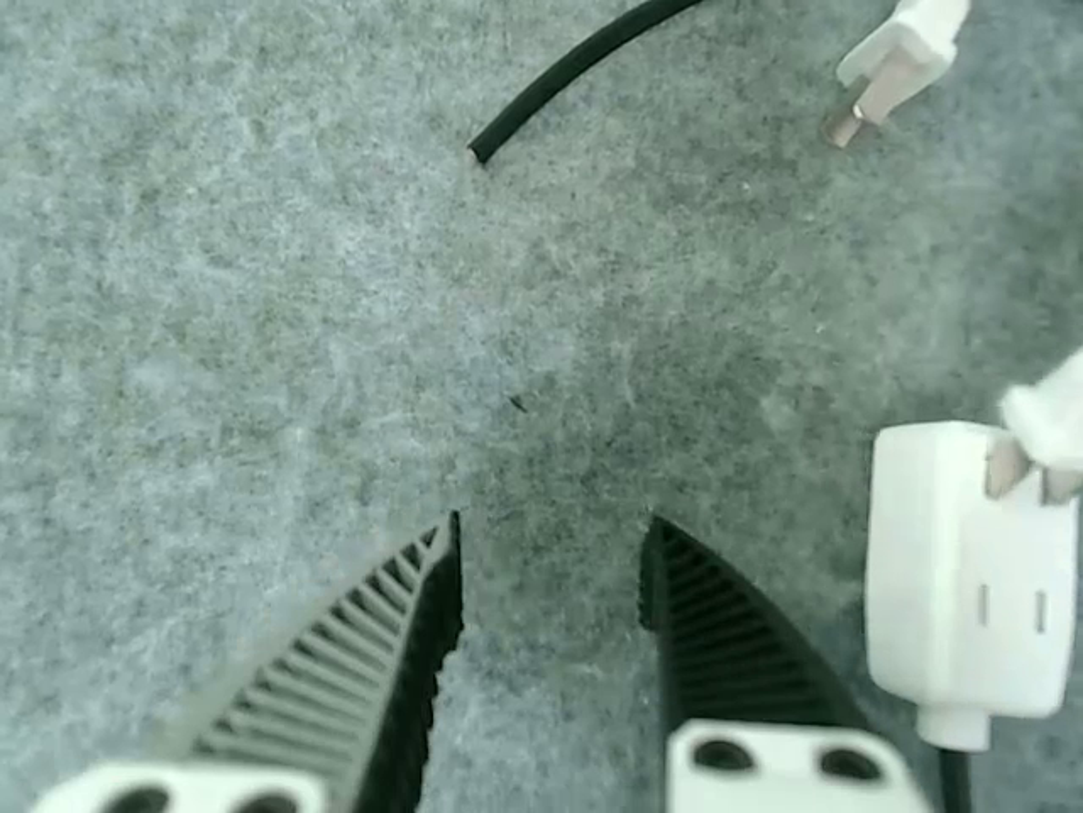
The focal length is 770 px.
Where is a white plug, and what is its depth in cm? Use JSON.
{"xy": [972, 568], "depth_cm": 11.9}
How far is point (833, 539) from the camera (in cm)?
13.6
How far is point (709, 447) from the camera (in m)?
0.14
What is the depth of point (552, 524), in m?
0.13
